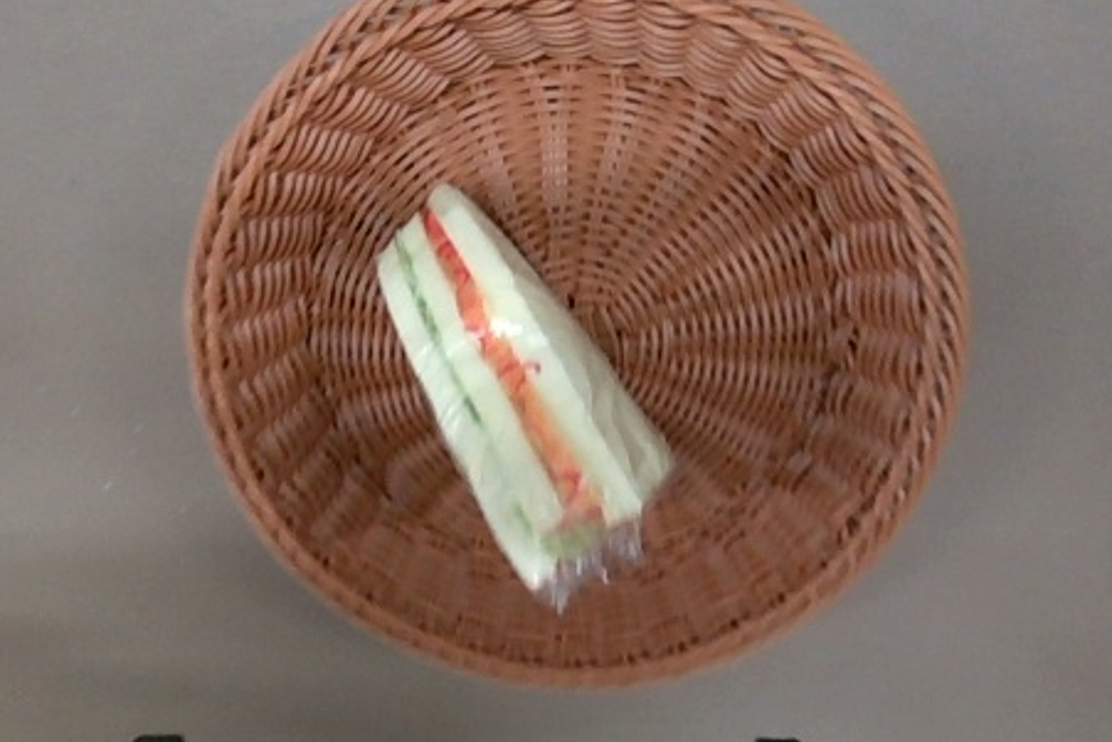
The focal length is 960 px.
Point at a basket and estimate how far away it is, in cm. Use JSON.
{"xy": [812, 210], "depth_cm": 37.7}
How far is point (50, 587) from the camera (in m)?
0.473
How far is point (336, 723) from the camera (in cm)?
50.2
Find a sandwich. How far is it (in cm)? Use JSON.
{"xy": [519, 395], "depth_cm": 32.3}
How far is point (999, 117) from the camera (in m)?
0.371
